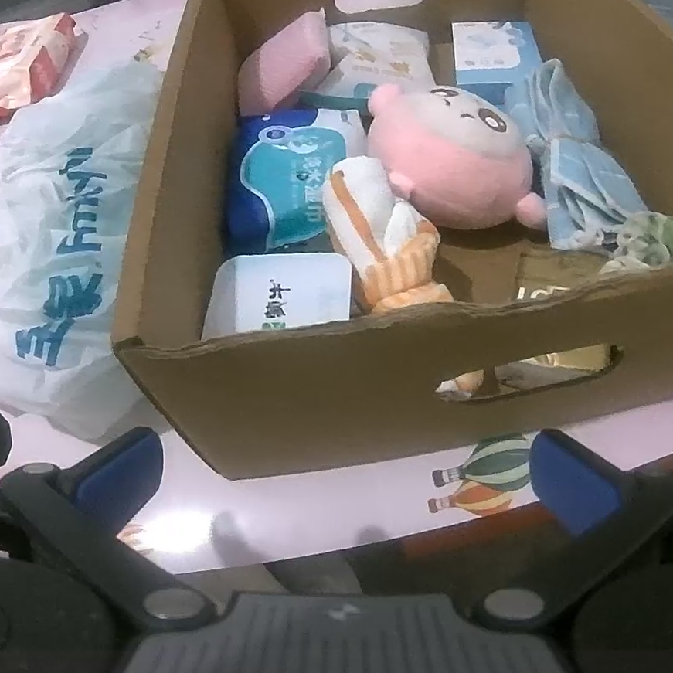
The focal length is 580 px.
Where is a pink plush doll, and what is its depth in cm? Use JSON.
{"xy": [452, 159], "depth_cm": 28.2}
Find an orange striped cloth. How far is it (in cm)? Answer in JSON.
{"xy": [389, 245], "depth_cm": 25.9}
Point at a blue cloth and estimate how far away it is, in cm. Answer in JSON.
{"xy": [576, 159], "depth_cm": 29.6}
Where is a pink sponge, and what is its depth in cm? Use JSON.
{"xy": [280, 67], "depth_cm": 39.3}
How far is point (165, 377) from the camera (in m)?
0.18
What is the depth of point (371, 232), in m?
0.26
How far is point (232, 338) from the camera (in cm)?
16.9
